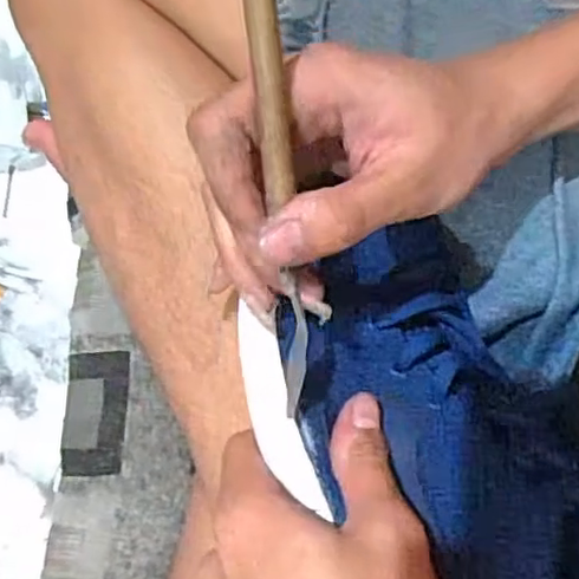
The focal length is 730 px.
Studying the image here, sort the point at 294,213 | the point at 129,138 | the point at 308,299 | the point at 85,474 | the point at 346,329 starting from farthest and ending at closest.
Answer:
the point at 85,474
the point at 129,138
the point at 346,329
the point at 308,299
the point at 294,213

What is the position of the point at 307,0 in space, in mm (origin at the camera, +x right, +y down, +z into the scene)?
(9, -136, 338)

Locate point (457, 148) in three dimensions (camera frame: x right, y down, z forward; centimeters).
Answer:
(5.8, -4.9, 25.4)

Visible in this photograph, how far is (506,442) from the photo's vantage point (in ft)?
0.934

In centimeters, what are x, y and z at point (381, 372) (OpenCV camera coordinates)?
(3.7, 3.3, 30.0)

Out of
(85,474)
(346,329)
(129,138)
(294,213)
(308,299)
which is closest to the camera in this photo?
(294,213)

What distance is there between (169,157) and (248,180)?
112mm

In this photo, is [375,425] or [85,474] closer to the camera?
[375,425]

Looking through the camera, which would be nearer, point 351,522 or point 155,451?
point 351,522

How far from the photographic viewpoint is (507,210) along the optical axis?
1.151ft

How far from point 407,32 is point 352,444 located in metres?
0.197

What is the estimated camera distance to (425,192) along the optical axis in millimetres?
251

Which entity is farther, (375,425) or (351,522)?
(375,425)

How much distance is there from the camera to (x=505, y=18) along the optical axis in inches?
13.95

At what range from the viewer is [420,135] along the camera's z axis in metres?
0.247

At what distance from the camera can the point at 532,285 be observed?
34.7 centimetres

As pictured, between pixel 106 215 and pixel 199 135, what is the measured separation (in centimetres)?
14.0

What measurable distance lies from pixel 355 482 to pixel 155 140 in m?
0.178

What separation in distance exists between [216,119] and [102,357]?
0.226 m

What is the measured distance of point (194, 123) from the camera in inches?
9.26

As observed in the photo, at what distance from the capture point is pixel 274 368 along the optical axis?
28.6 cm

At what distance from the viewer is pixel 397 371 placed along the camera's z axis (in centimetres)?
30.2
